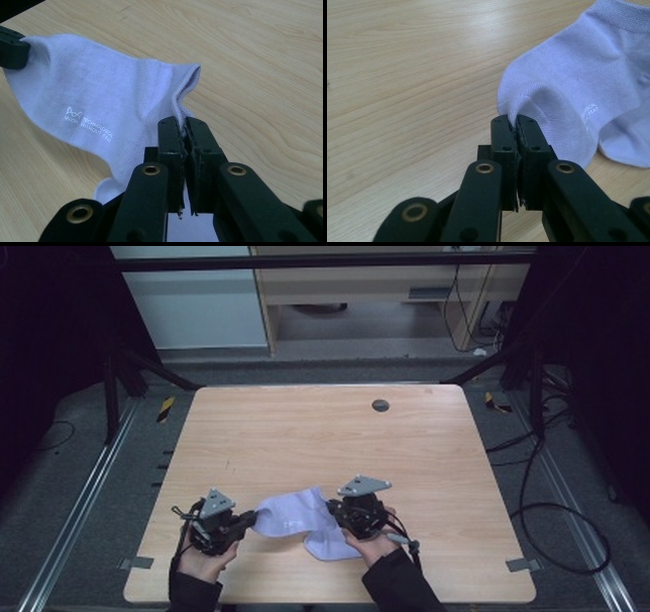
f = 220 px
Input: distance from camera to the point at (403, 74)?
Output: Roughly 22.7 centimetres.
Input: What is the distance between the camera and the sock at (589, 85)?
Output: The camera is 14.9 centimetres from the sock at (589, 85).
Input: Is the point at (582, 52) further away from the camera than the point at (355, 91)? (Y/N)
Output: N.
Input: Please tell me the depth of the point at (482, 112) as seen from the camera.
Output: The depth is 21.2 centimetres.
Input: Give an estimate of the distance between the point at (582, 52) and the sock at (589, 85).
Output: My estimate is 2.2 centimetres.
